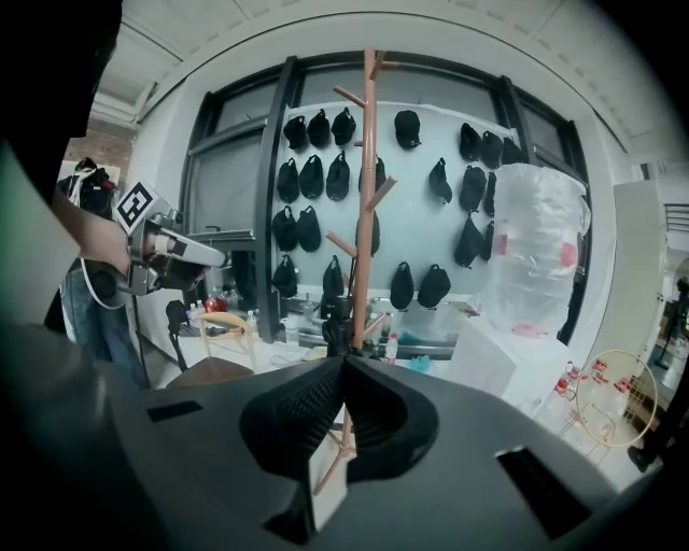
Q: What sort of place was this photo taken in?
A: An indoor room with white walls
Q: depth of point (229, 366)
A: That's 71.2 centimeters.
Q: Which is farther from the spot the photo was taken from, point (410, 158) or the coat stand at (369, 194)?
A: Point (410, 158), I'd say.
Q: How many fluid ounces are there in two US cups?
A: There are 16 US fluid ounces in two US cups.
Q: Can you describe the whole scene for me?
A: A wooden coat stand with short angled pegs rises in the middle of an indoor room, in front of a pale panel hung with rows of black caps or bags. A person in jeans stands at the left near a chair, and a large clear plastic-wrapped item sits on a white box at the right. Dark gripper jaws are in the foreground, and bottles with red caps stand on the floor at the right.
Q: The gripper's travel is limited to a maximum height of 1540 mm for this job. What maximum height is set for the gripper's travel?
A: The maximum height is set at 1540 mm.
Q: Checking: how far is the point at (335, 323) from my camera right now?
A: It's 37.8 centimeters away.
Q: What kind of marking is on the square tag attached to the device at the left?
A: A black-and-white square code pattern
